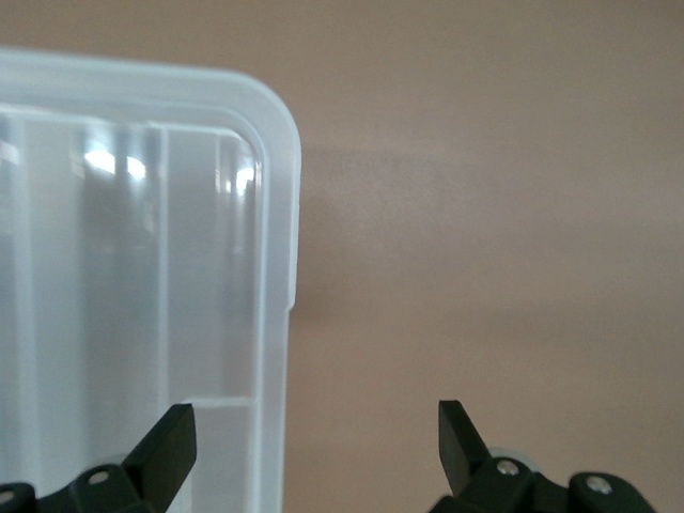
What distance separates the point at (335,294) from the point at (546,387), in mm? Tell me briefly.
Looks like 238 mm.
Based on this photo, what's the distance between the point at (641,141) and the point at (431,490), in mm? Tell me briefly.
Straight line: 401 mm.
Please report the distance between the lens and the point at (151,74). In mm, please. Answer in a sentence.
It's roughly 170 mm from the lens.
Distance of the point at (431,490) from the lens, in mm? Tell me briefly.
Close to 419 mm.
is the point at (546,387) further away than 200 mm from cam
Yes
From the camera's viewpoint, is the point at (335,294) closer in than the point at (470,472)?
No
